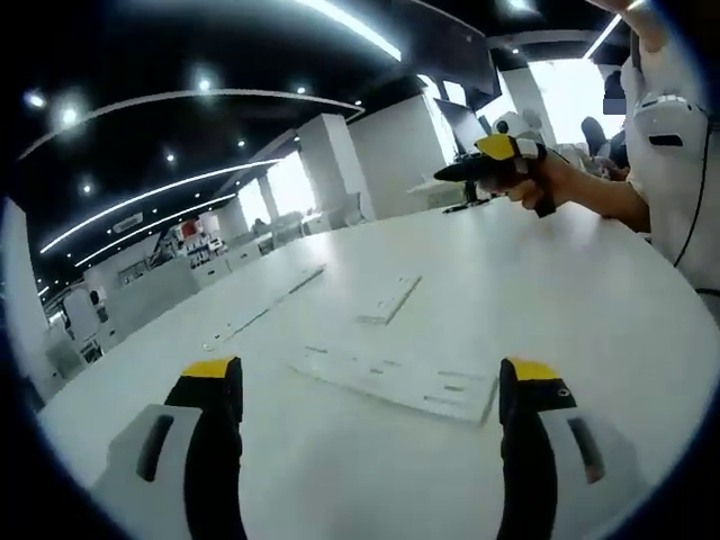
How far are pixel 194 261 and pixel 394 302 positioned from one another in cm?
541.8

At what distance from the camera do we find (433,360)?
6.31 inches

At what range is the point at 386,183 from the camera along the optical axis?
5.012m

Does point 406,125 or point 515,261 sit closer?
point 515,261

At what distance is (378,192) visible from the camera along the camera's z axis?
5169 millimetres

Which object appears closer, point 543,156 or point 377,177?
point 543,156

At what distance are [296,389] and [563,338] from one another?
21.1 centimetres

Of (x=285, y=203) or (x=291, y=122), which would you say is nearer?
(x=291, y=122)

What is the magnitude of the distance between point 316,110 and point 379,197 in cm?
235.6

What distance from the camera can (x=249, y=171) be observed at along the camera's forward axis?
4995 mm

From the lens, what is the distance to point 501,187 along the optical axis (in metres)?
0.299

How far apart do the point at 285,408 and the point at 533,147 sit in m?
0.373

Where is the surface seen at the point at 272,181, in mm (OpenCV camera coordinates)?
(-2342, -1996, 5335)

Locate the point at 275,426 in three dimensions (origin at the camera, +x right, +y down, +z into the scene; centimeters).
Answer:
(-6.7, 11.9, 13.2)

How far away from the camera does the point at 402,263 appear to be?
0.380 meters

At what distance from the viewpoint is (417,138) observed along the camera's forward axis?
14.215 feet

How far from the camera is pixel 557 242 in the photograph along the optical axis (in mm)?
254
